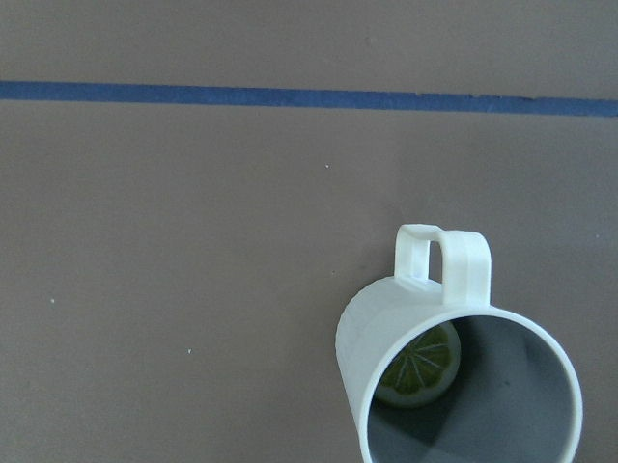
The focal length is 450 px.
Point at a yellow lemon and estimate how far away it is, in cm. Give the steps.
Pixel: (417, 365)
Edge pixels: (387, 404), (459, 338)
Size in the image = √((459 − 387)² + (404 − 338)²) = 98 px
Physical size ≈ 5.2 cm
Distance from the camera = focal length × physical size / size in the image = 450 × 5.2 / 98 = 23.9 cm
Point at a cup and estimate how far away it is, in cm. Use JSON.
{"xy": [482, 387], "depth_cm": 22.7}
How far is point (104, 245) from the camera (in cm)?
24.4
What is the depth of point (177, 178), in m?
0.244
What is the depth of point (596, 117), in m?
0.256
